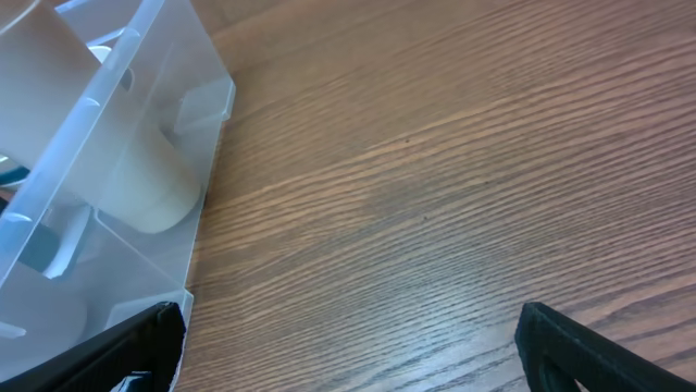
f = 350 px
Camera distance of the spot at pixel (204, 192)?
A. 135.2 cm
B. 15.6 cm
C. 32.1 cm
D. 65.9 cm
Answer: C
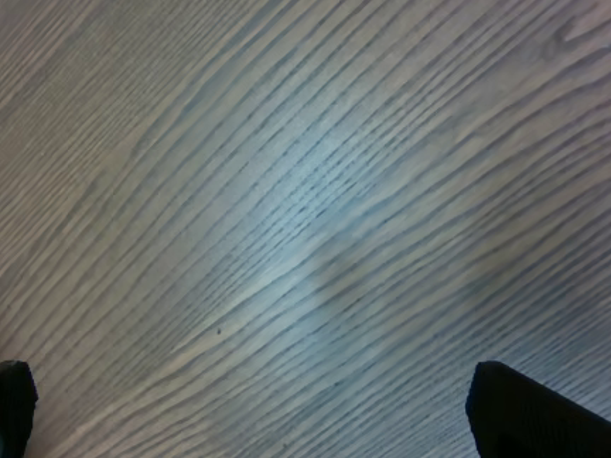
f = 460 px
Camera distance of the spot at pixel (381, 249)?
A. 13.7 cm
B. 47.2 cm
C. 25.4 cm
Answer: C
